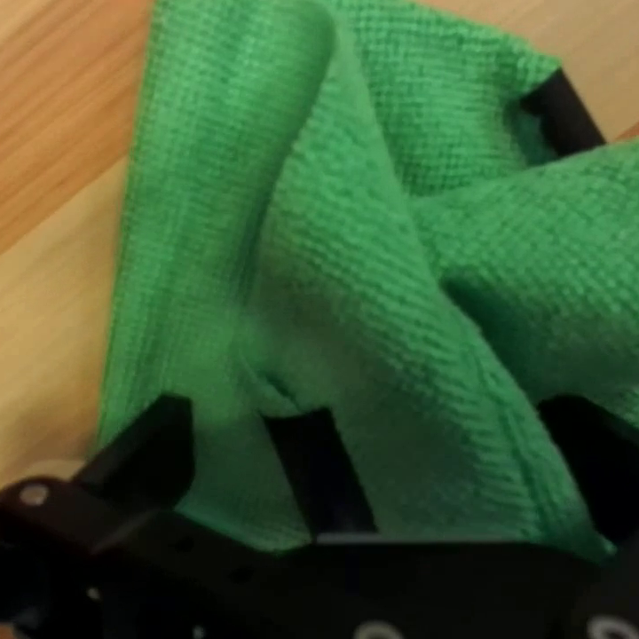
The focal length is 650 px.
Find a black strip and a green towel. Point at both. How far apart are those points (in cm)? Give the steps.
Black strip: at (296, 429), depth ≈ 13.3 cm
Green towel: at (395, 272), depth ≈ 11.2 cm
Offset across the image ≈ 3.4 cm
Depth offset = 13.3 − 11.2 = 2.1 cm
Straight-line distance = √(offset across the image² + depth offset²) = √(3.4² + 2.1²) = 4.0 cm
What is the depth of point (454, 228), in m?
0.121
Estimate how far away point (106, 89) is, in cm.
14.1
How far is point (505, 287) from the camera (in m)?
0.118
